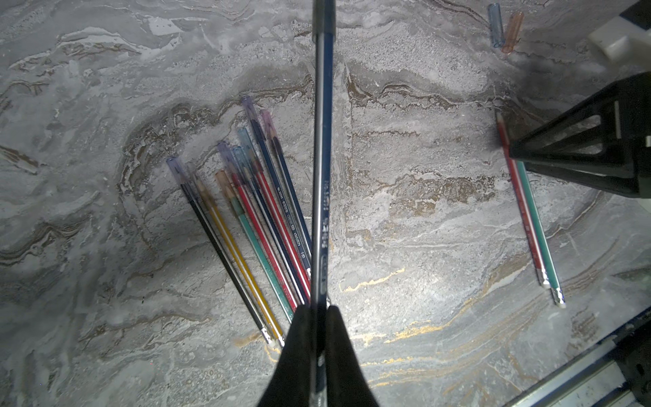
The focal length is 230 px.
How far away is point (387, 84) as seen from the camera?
25.4 centimetres

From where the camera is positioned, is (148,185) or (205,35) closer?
(148,185)

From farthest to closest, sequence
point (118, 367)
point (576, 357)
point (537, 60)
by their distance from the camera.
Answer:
point (537, 60) > point (576, 357) > point (118, 367)

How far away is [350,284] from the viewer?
0.745 feet

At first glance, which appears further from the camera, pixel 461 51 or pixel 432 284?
pixel 461 51

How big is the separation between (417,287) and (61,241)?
351 millimetres

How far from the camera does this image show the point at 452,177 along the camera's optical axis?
0.24m

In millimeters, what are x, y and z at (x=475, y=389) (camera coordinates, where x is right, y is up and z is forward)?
(151, -180, 222)

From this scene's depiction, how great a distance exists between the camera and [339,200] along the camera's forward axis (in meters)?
0.24

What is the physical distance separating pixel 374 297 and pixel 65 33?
0.42 meters

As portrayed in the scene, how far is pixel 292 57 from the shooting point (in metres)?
0.25

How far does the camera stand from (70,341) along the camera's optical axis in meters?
0.21

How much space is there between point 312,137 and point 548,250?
0.900 feet

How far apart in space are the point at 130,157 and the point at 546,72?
1.542 ft

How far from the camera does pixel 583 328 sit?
0.23 meters

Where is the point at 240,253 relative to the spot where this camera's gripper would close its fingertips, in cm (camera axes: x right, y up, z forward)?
(-7.9, -0.5, 12.9)

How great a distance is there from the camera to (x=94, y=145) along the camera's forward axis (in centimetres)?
23.1

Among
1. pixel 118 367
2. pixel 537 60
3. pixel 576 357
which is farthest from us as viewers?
pixel 537 60

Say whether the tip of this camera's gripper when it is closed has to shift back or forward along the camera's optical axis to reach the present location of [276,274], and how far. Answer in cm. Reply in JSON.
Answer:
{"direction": "forward", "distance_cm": 12.8}

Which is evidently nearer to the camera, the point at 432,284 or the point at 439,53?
the point at 432,284

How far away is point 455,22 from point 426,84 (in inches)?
3.31

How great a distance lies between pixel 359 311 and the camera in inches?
8.83

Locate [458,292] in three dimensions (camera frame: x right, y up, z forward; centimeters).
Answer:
(14.0, -9.5, 23.2)

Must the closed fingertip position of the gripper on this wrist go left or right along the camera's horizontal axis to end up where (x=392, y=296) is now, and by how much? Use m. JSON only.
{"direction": "right", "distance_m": 0.072}

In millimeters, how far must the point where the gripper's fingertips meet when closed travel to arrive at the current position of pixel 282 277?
134

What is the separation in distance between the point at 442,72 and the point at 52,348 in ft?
1.54

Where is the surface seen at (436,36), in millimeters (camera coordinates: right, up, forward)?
(135, 170, 264)
